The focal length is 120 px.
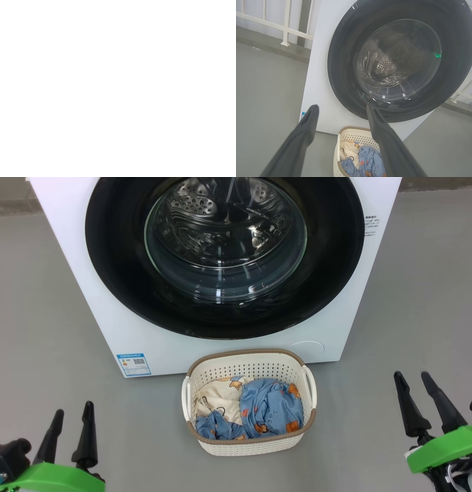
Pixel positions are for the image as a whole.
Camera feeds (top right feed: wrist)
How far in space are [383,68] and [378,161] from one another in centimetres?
40.9

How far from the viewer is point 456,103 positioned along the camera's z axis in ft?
4.880

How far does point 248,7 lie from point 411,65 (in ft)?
4.164

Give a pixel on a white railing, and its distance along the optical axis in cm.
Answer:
(286, 24), 95.5 cm

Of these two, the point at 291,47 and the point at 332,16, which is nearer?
the point at 332,16

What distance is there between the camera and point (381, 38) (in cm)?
39.9

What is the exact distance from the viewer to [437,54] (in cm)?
41.5

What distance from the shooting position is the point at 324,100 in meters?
0.501

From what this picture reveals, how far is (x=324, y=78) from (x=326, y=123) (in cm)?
25.2

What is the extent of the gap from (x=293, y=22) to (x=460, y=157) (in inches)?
64.32

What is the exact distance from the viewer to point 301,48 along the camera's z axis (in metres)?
1.066

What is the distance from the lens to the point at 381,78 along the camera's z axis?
509mm

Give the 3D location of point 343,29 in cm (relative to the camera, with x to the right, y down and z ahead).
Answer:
(-2.8, -15.6, 31.6)

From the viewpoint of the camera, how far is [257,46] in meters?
0.979

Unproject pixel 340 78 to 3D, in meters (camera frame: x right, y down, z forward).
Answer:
(-0.047, -0.033, 0.408)

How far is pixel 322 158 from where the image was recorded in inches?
21.45

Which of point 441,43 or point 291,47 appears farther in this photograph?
point 291,47

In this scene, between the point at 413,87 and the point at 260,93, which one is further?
the point at 260,93
